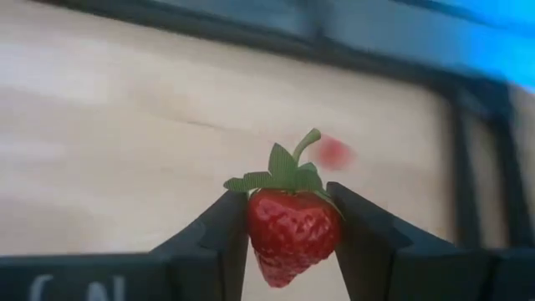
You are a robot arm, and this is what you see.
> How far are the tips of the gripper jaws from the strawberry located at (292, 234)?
Approx. 28mm
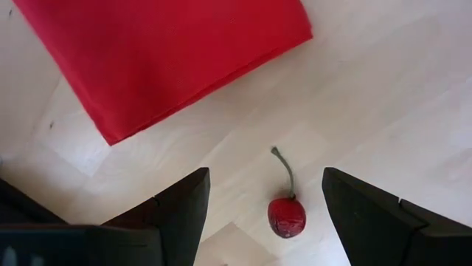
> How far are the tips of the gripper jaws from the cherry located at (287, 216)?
Approx. 42mm
